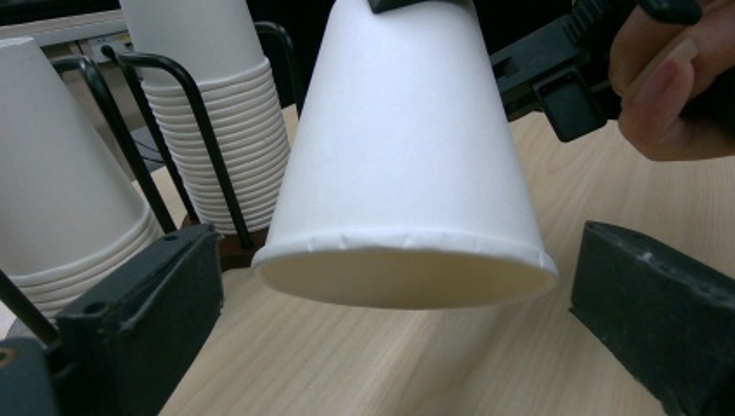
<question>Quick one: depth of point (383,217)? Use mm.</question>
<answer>About 66 mm.</answer>
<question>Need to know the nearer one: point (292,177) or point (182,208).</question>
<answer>Point (292,177).</answer>
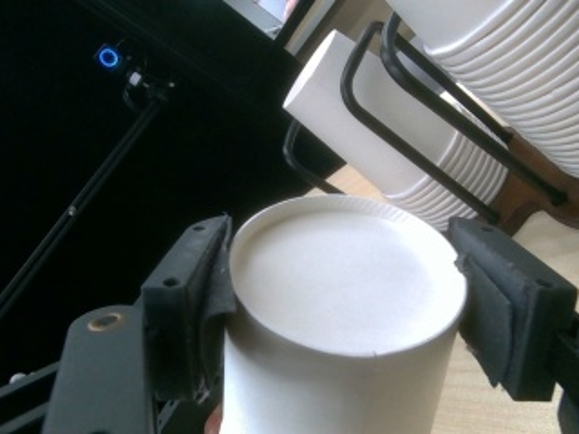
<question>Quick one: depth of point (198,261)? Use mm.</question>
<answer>About 76 mm.</answer>
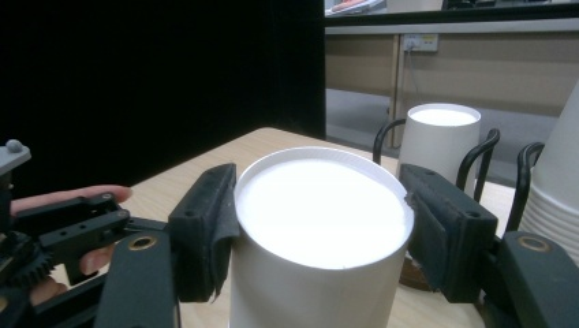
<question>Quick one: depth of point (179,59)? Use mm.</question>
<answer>About 1119 mm.</answer>
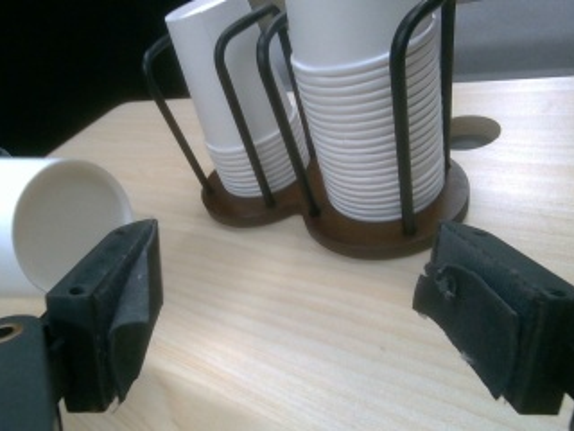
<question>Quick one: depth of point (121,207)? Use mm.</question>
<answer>About 165 mm.</answer>
